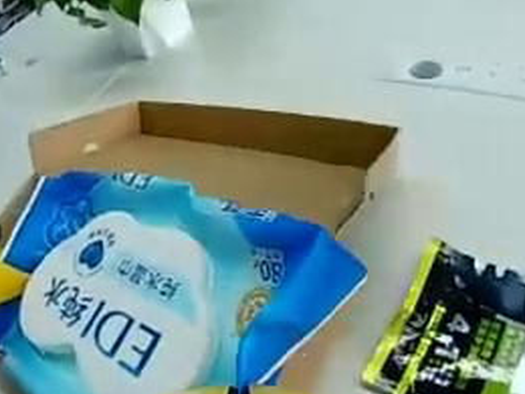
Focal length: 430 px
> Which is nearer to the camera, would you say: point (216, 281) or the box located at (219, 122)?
point (216, 281)
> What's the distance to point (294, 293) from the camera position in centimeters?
12.5 cm
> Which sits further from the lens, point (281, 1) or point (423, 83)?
point (281, 1)
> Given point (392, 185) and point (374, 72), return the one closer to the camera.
point (392, 185)
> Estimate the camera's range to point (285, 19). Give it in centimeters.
65.9 cm
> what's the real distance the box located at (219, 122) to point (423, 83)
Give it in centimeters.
23.3 cm
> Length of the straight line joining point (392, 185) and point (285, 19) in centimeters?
41.8 cm
